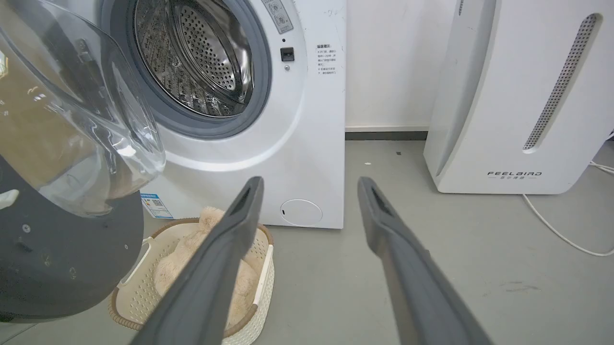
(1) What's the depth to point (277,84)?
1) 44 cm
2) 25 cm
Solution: 1
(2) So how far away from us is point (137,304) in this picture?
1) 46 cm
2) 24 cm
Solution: 1
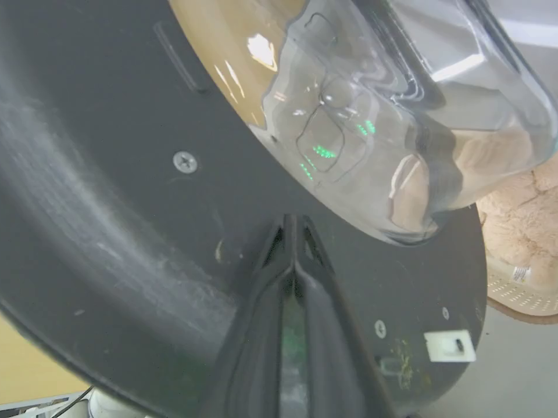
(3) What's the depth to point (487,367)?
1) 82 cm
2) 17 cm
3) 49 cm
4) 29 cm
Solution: 3
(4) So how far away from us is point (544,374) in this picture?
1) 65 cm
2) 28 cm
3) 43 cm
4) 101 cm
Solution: 3
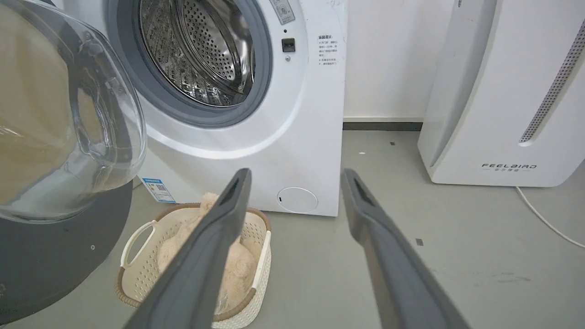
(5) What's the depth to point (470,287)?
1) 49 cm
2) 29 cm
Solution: 1
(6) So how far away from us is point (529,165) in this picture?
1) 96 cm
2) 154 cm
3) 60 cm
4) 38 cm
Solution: 3
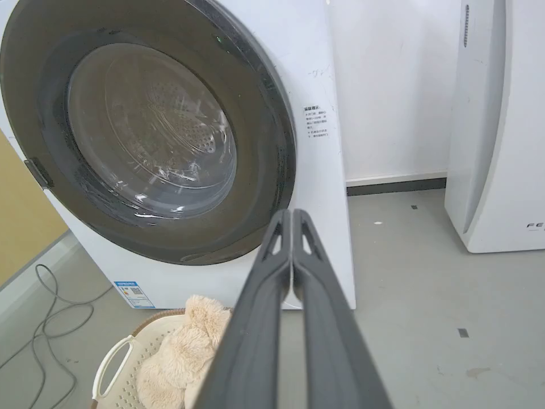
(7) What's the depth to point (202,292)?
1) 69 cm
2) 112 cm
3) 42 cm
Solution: 1
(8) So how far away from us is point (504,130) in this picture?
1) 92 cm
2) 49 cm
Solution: 2
